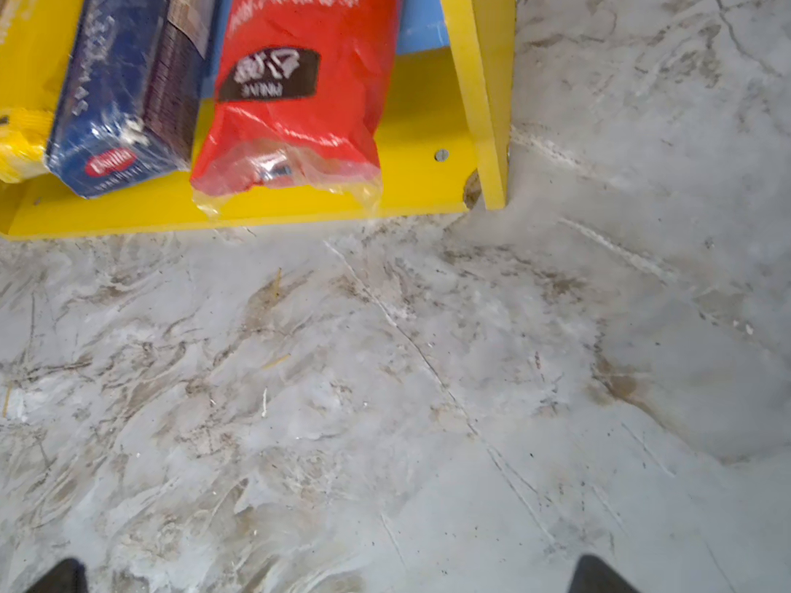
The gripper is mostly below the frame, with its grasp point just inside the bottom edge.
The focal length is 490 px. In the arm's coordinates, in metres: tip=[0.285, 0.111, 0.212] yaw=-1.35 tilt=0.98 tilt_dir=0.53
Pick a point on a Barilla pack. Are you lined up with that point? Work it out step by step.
Barilla pack: pixel (129, 102)
Spot straight below the gripper: (478, 562)
Error right in the picture: about -0.092 m
Error up in the picture: about 0.165 m
Picture right, in the arm's axes = (cos(yaw), sin(yaw)) = (cos(-1.35), sin(-1.35)) = (0.219, -0.976)
Picture up, in the arm's axes = (-sin(yaw), cos(yaw)) = (0.976, 0.219)
Move = error right * picture right + error up * picture up = -0.092 * (0.219, -0.976) + 0.165 * (0.976, 0.219) = (0.141, 0.126) m
Target = tip + move = (0.285, 0.111) + (0.141, 0.126) = (0.426, 0.237) m
Length of the move = sqrt(0.141^2 + 0.126^2) = 0.189 m
Lined up (within 0.02 m)? 0.189 >= 0.02, so no
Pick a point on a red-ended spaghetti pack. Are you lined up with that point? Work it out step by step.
Red-ended spaghetti pack: pixel (313, 17)
Spot straight below the gripper: (478, 562)
Error right in the picture: about -0.010 m
Error up in the picture: about 0.175 m
Picture right, in the arm's axes = (cos(yaw), sin(yaw)) = (cos(-1.35), sin(-1.35)) = (0.219, -0.976)
Picture up, in the arm's axes = (-sin(yaw), cos(yaw)) = (0.976, 0.219)
Move = error right * picture right + error up * picture up = -0.010 * (0.219, -0.976) + 0.175 * (0.976, 0.219) = (0.169, 0.048) m
Target = tip + move = (0.285, 0.111) + (0.169, 0.048) = (0.454, 0.159) m
Length of the move = sqrt(0.169^2 + 0.048^2) = 0.176 m
Lined up (within 0.02 m)? 0.176 >= 0.02, so no
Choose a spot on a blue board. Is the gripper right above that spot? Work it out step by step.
Blue board: pixel (424, 26)
Spot straight below the gripper: (478, 562)
Error right in the picture: about 0.026 m, ignoring height (the point only appears left of the landing spot because of the viewpoint)
Error up in the picture: about 0.193 m
Picture right, in the arm's axes = (cos(yaw), sin(yaw)) = (cos(-1.35), sin(-1.35)) = (0.219, -0.976)
Picture up, in the arm's axes = (-sin(yaw), cos(yaw)) = (0.976, 0.219)
Move = error right * picture right + error up * picture up = 0.026 * (0.219, -0.976) + 0.193 * (0.976, 0.219) = (0.194, 0.017) m
Target = tip + move = (0.285, 0.111) + (0.194, 0.017) = (0.479, 0.128) m
Length of the move = sqrt(0.194^2 + 0.017^2) = 0.195 m
Lined up (within 0.02 m)? 0.195 >= 0.02, so no
